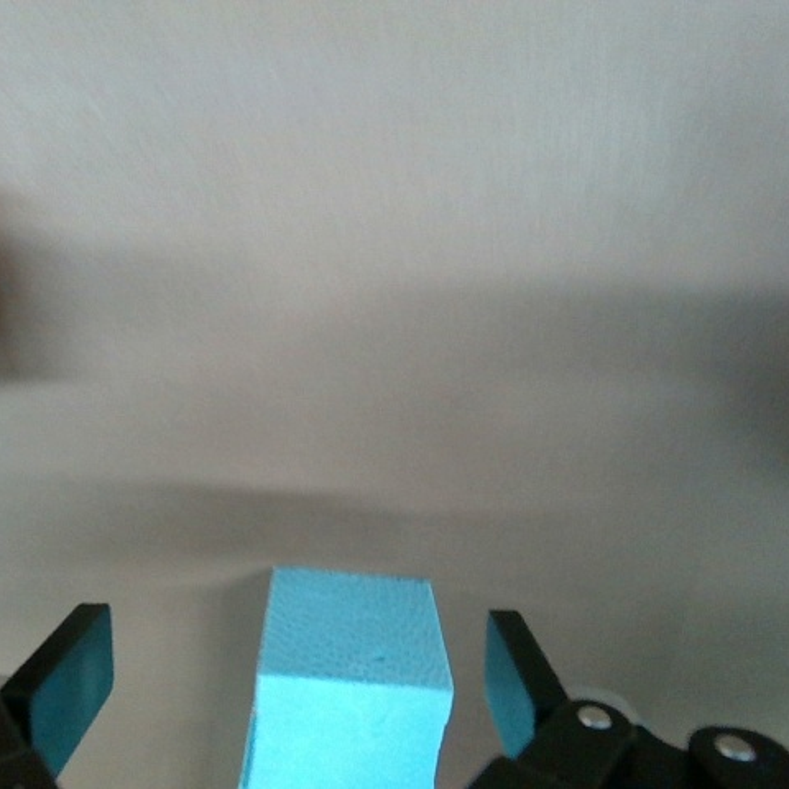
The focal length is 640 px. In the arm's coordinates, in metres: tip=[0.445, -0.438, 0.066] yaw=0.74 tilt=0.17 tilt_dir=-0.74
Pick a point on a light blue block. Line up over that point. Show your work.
Light blue block: at (350, 674)
Going straight down, the gripper lands at: (309, 519)
Offset right in the picture: about 0.013 m
Offset up in the picture: about -0.026 m
Picture right, in the arm's axes = (cos(yaw), sin(yaw)) = (cos(0.74), sin(0.74)) = (0.738, 0.674)
Picture up, in the arm's axes = (-sin(yaw), cos(yaw)) = (-0.674, 0.738)
Move = offset right * picture right + offset up * picture up = 0.013 * (0.738, 0.674) + (-0.026) * (-0.674, 0.738) = (0.027, -0.010) m
Goal = tip + move = (0.445, -0.438) + (0.027, -0.010) = (0.472, -0.448) m
Length of the move = sqrt(0.027^2 + (-0.010)^2) = 0.029 m
Lined up before the move (within 0.02 m)? 0.029 >= 0.02, so no
